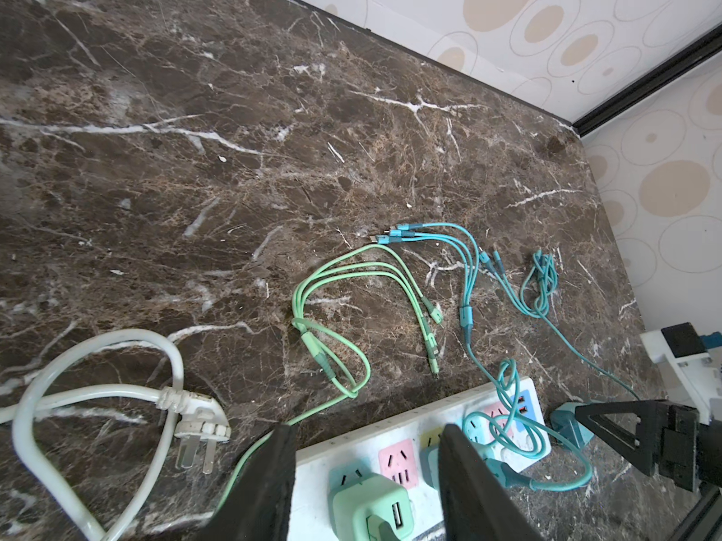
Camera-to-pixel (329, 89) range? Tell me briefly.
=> From the viewpoint of this photo, pixel (329, 89) is 35.7 centimeters away.
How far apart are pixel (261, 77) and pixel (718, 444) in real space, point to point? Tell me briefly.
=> As the crow flies, pixel (261, 77) to pixel (718, 444) is 55.0 centimeters.
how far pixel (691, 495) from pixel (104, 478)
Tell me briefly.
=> As the crow flies, pixel (691, 495) to pixel (104, 478) is 81.1 centimeters.
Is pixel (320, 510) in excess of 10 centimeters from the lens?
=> Yes.
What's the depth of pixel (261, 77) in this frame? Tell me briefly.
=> From where the picture was taken, pixel (261, 77) is about 31.7 centimeters away.
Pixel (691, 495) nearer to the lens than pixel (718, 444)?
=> No.
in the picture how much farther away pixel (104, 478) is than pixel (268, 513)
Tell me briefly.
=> The depth gap between pixel (268, 513) and the farther pixel (104, 478) is 11.5 centimeters.
